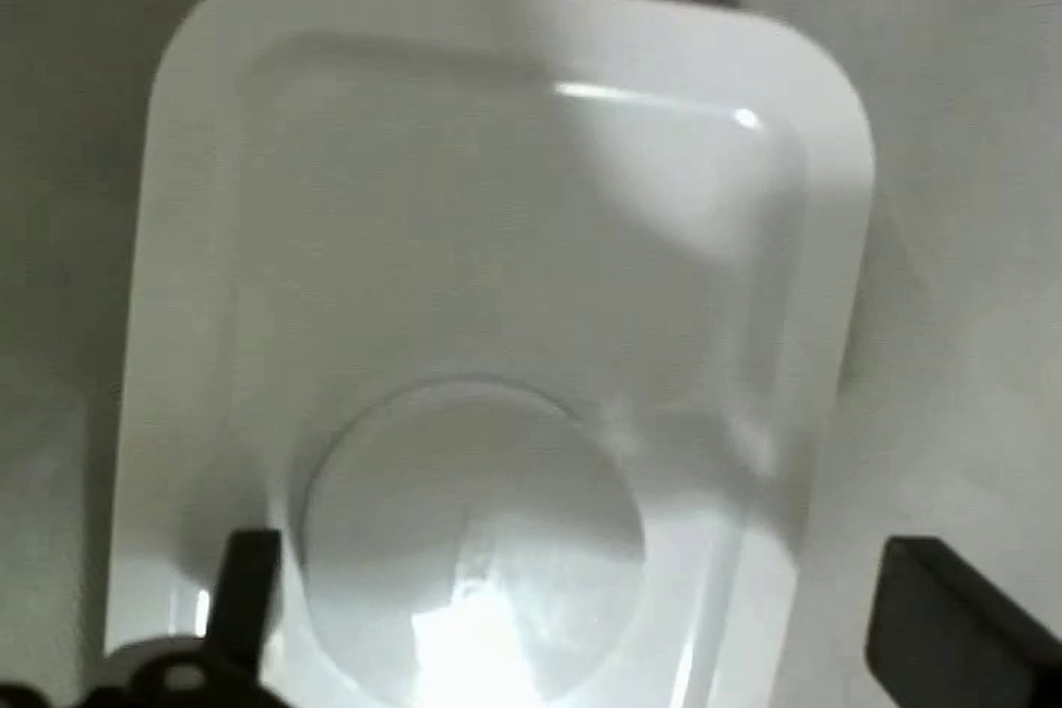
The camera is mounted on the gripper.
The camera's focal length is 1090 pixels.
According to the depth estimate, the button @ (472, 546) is 0.187 m from the camera.
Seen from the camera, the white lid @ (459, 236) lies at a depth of 0.183 m.
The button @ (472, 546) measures 0.058 m across.
